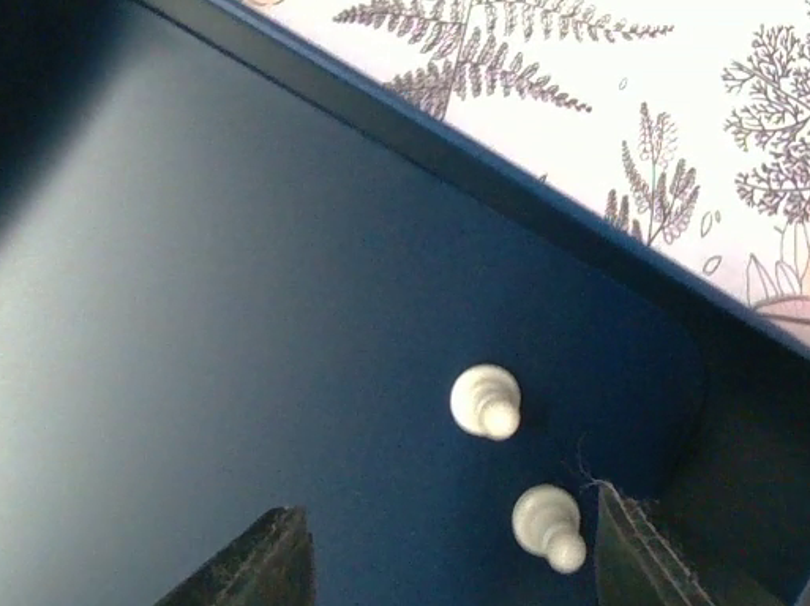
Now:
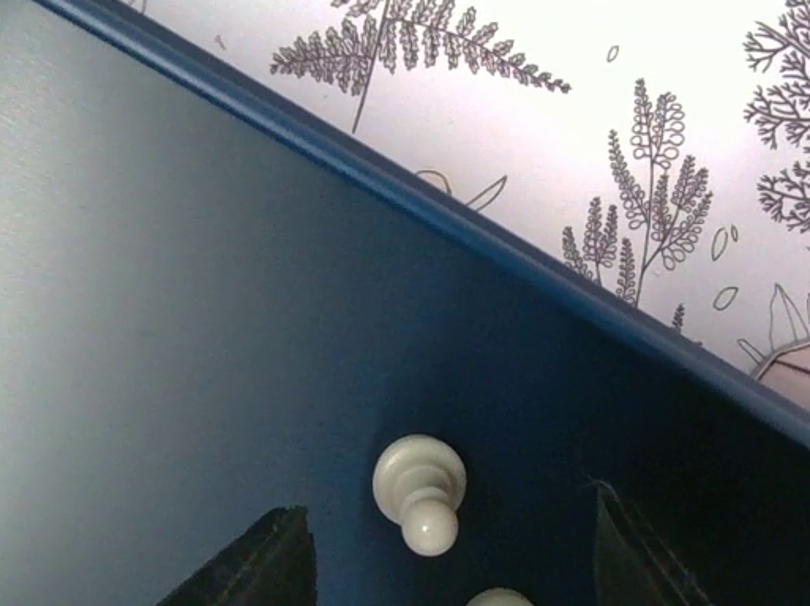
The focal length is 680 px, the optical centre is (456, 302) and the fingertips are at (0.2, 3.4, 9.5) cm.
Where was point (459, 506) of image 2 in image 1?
[518, 407]
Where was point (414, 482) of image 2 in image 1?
[483, 394]
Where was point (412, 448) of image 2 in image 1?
[481, 373]
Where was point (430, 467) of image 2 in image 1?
[493, 385]
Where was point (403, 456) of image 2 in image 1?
[474, 378]
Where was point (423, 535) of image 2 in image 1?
[493, 425]
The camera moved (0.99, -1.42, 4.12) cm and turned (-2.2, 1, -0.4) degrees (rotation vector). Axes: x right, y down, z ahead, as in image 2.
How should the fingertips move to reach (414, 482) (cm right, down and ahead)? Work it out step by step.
Match in image 1: (483, 394)
Lens distortion: small
With the camera's turn undone = (483, 394) rotated by (2.2, -1, 0.4) degrees = (470, 368)
Disparity in y = 368 - 482 = -114 px
Pixels from centre = 368 - 302 = 66 px
Depth = (focal length × move down - pixels from centre × move ahead) / disparity = (680 × (-1.42) - 66 × 4.12) / (-114) = (-965.6 - 271.92) / (-114) = -1237.52 / (-114) = 10.9 cm
Right of the camera = (x - centre x) × depth / focal length = (414 - 456) × 10.9 / 680 = -0.7 cm
Down from the camera = (y - centre y) × depth / focal length = (482 - 302) × 10.9 / 680 = 2.9 cm
From the fingertips = (right, down, depth) - fingertips = (-0.7, 2.9, 10.9) - (0.2, 3.4, 9.5) = (-0.9, -0.5, 1.4) cm
If I closed now, would that point be between the fingertips? maybe
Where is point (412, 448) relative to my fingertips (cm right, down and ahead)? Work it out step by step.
Match in image 1: (481, 373)
Lens distortion: small
With the camera's turn undone = (481, 373) rotated by (2.2, -1, 0.4) degrees = (469, 347)
Disparity in y = 347 - 448 = -101 px
Pixels from centre = 347 - 302 = 45 px
Depth = (focal length × move down - pixels from centre × move ahead) / disparity = (680 × (-1.42) - 45 × 4.12) / (-101) = (-965.6 - 185.4) / (-101) = -1151 / (-101) = 11.4 cm
Right of the camera = (x - centre x) × depth / focal length = (412 - 456) × 11.4 / 680 = -0.7 cm
Down from the camera = (y - centre y) × depth / focal length = (448 - 302) × 11.4 / 680 = 2.4 cm
From the fingertips = (right, down, depth) - fingertips = (-0.7, 2.4, 11.4) - (0.2, 3.4, 9.5) = (-0.9, -1.0, 1.9) cm
If I closed now, would that point be between the fingertips? no
